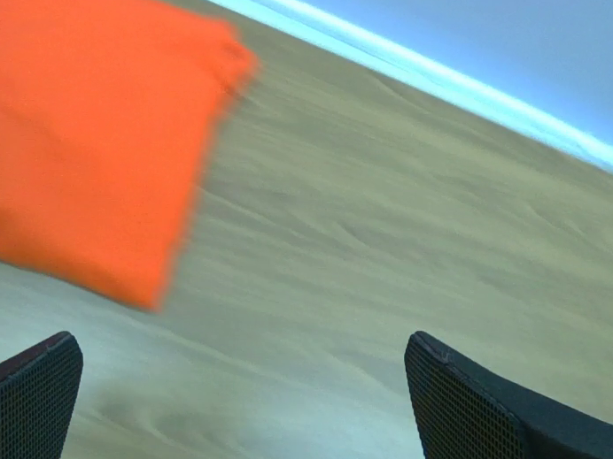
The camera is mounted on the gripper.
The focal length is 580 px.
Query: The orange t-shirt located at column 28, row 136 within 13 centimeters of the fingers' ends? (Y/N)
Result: N
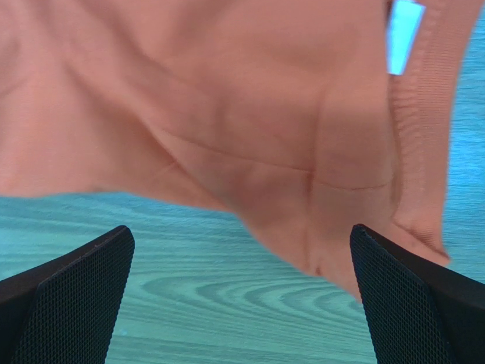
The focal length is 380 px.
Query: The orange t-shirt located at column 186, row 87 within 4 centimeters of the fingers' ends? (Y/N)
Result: N
